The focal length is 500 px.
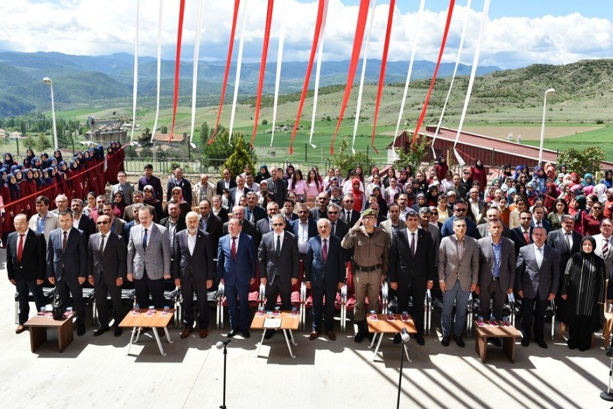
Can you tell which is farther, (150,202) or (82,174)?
(82,174)

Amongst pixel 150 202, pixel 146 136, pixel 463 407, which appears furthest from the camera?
pixel 146 136

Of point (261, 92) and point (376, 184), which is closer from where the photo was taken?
point (261, 92)

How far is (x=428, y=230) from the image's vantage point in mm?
6766

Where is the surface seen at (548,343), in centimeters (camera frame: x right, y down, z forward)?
(314, 181, 646)

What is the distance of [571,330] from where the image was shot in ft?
20.6

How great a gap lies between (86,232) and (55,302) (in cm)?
101

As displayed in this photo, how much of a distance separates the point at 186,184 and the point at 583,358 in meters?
7.38

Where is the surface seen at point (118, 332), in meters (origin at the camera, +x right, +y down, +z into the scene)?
(-2.45, 1.67, 6.66)

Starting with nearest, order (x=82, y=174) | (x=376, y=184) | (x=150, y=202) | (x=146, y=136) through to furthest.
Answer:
1. (x=150, y=202)
2. (x=376, y=184)
3. (x=82, y=174)
4. (x=146, y=136)

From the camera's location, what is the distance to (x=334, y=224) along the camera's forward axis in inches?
269

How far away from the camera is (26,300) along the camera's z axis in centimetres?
689

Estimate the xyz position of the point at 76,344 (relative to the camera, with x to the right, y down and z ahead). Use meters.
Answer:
(-2.87, 1.74, 6.39)

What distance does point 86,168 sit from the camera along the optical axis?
13.3 m

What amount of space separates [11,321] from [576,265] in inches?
296

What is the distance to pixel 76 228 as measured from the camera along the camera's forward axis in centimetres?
694

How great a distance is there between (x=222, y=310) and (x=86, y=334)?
175 cm

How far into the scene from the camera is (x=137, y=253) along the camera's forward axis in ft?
21.4

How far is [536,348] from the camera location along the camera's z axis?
6.32 meters

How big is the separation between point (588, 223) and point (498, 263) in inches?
101

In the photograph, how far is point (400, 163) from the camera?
18.8m

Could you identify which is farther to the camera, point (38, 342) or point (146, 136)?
point (146, 136)

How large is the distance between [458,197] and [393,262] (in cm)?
384
